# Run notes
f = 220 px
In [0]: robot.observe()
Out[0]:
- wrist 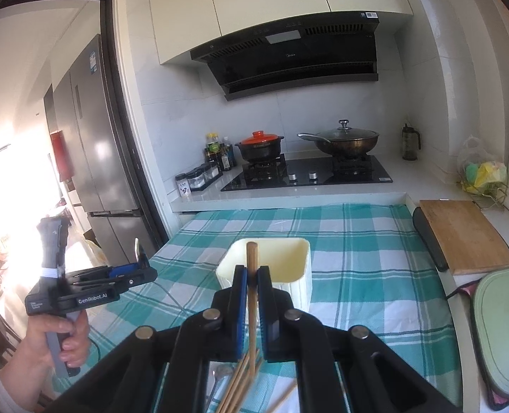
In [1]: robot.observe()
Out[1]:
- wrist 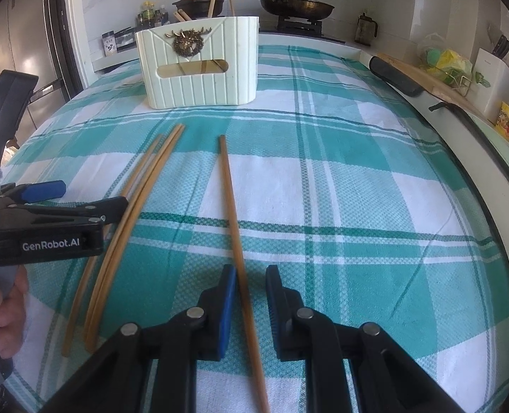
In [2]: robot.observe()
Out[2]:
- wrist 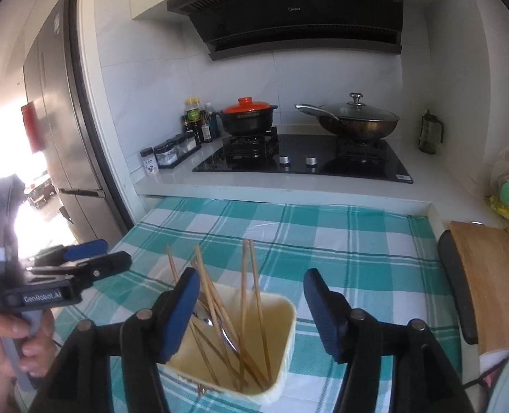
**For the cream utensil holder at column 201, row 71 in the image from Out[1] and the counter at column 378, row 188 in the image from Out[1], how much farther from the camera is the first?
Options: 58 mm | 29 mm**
58 mm

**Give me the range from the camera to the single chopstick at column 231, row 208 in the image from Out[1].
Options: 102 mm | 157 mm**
157 mm

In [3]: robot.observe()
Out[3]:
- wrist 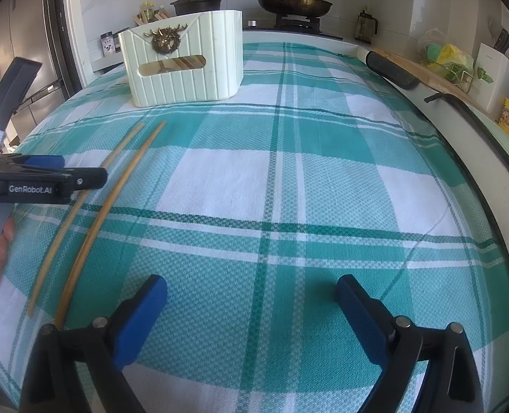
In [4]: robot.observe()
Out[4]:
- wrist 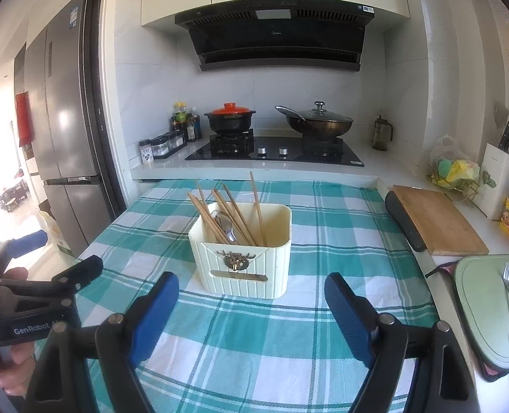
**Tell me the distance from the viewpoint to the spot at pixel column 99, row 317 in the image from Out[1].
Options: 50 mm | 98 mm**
98 mm

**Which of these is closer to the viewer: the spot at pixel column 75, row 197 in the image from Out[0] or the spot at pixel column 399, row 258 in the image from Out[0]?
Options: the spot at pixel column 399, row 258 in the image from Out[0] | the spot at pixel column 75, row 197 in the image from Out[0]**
the spot at pixel column 399, row 258 in the image from Out[0]

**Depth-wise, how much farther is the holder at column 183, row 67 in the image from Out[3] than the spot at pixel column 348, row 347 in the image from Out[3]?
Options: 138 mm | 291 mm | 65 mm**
138 mm

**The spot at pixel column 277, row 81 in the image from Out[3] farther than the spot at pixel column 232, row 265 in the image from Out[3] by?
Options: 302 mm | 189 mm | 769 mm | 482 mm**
189 mm

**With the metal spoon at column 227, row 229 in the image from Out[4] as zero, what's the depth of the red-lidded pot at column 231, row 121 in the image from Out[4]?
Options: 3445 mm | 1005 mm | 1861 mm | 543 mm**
543 mm

